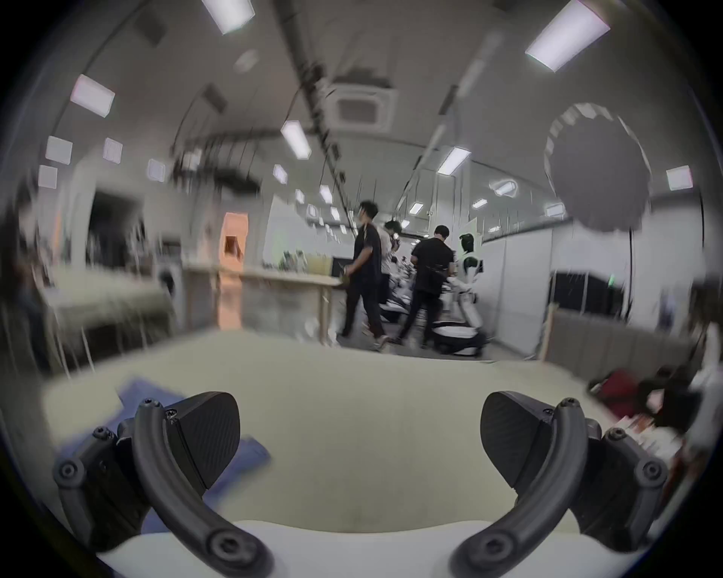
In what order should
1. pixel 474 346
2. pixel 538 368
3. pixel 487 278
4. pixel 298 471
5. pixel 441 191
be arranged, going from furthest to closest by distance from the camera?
pixel 441 191 → pixel 487 278 → pixel 474 346 → pixel 538 368 → pixel 298 471

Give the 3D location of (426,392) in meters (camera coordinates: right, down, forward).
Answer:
(0.231, 0.370, 0.694)

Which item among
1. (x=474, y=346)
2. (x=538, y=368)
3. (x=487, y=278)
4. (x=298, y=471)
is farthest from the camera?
(x=487, y=278)

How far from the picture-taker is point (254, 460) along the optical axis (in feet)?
1.069

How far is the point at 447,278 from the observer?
93.46 inches

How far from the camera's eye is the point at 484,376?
0.787 m

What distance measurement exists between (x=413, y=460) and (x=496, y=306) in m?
3.605

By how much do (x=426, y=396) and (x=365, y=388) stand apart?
0.224m

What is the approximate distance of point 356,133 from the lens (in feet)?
9.739

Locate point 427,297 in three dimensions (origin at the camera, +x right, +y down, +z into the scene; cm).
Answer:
(80.8, 10.1, 257.0)

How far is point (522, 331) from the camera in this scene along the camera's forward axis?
2.534 m

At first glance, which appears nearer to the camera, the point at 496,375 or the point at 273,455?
the point at 273,455

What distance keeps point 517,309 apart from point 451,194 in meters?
2.908

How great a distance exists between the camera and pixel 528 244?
2417mm

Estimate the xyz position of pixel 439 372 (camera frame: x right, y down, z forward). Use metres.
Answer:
(0.345, 0.369, 0.871)

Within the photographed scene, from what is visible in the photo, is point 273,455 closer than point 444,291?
Yes

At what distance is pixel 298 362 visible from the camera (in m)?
0.951

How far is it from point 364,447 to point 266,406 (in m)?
0.334

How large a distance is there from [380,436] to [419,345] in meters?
2.392

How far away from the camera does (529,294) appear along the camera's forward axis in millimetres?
2425

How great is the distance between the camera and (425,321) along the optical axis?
268.0 cm

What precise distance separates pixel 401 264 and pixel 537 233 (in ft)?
7.723

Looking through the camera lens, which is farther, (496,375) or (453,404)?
(496,375)
